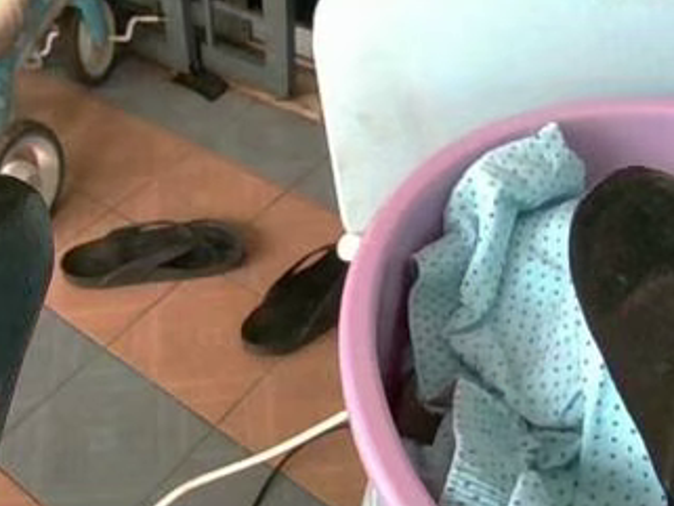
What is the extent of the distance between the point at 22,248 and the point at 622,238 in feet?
0.21

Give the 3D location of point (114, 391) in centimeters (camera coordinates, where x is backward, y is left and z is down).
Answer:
(-100.8, 26.5, 16.4)

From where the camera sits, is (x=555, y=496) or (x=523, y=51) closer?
(x=555, y=496)

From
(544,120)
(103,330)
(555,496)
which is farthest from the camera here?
(103,330)

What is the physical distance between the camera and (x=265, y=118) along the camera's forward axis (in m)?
1.34

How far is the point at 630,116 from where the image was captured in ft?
1.47

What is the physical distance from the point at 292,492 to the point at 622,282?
883mm

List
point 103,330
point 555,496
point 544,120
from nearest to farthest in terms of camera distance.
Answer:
point 555,496 < point 544,120 < point 103,330

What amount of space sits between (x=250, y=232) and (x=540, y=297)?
32.59 inches

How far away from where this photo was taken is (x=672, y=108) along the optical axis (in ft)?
1.47

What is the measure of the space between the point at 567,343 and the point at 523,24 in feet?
0.62

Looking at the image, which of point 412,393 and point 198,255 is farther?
point 198,255

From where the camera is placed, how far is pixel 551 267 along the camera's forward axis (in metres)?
0.38

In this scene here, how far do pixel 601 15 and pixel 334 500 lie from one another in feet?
2.07

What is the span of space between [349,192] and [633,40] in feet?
0.58

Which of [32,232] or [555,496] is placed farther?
[555,496]

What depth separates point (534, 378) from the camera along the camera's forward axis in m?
0.36

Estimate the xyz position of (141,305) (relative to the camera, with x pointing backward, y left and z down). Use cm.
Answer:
(-108.7, 25.2, 6.7)

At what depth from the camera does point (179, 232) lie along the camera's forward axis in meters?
1.12

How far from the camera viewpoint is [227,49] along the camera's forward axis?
1375mm

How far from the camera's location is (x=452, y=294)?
395 mm

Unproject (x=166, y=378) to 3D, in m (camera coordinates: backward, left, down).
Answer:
(-1.020, 0.205, 0.150)

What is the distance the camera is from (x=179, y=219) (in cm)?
119.1
